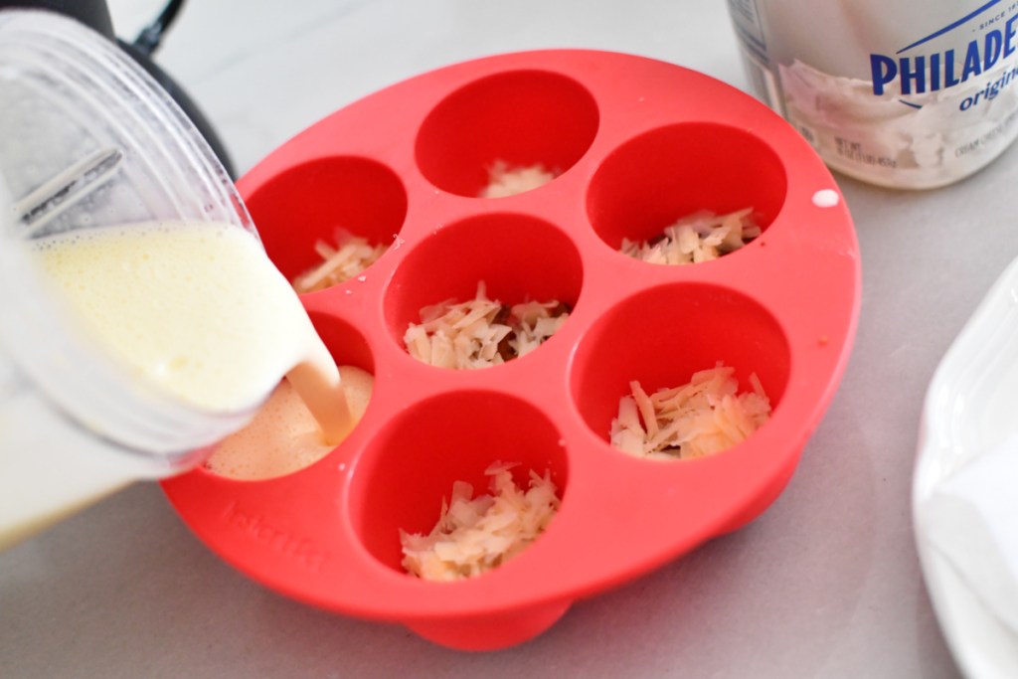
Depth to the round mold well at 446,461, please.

Roughly 17.0 inches.

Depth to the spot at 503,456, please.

Roughly 16.9 inches.

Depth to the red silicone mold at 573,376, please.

Roughly 16.4 inches.

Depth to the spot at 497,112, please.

Roughly 19.4 inches.

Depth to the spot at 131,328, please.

Roughly 15.7 inches.

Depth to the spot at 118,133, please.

Roughly 16.3 inches.

